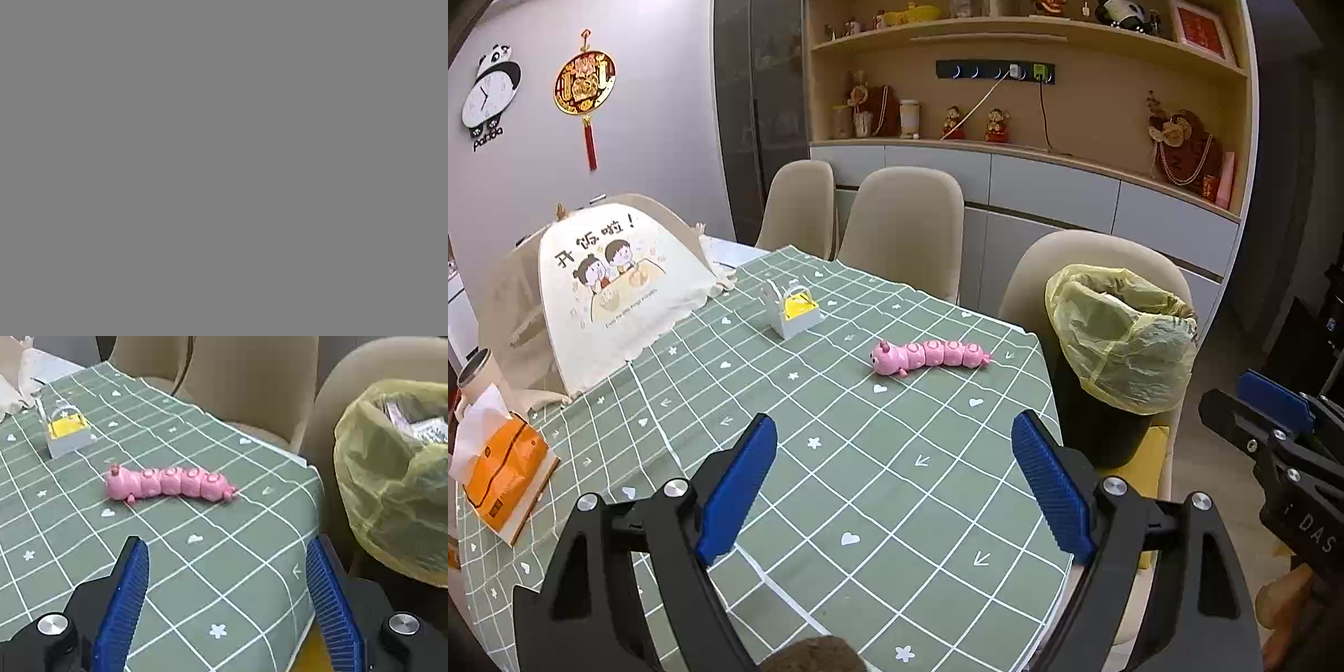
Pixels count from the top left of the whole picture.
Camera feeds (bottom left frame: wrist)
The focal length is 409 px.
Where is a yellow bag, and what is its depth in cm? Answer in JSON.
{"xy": [438, 491], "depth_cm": 30.9}
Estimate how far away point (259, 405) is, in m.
1.185
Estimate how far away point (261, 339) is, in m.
1.085
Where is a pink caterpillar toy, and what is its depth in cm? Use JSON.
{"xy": [170, 487], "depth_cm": 43.7}
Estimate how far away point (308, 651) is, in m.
0.474
